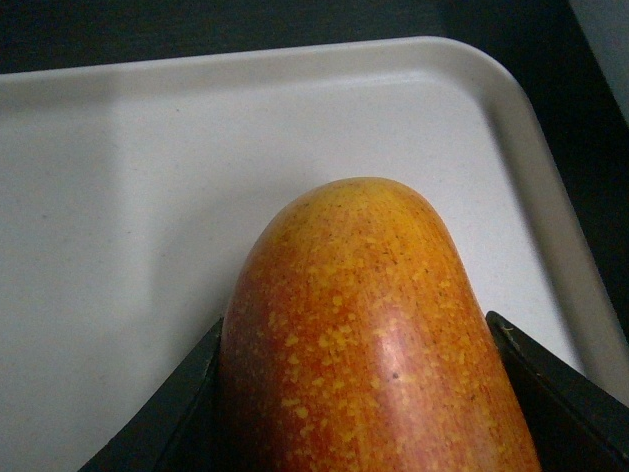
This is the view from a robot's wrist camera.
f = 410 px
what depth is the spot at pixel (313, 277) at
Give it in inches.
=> 2.7 in
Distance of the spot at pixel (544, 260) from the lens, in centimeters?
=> 13.1 cm
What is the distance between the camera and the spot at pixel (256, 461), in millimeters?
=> 63 mm
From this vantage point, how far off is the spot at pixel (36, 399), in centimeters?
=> 10.9 cm
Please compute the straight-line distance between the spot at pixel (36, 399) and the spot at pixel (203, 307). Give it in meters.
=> 0.049 m
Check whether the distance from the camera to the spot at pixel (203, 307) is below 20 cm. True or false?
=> True
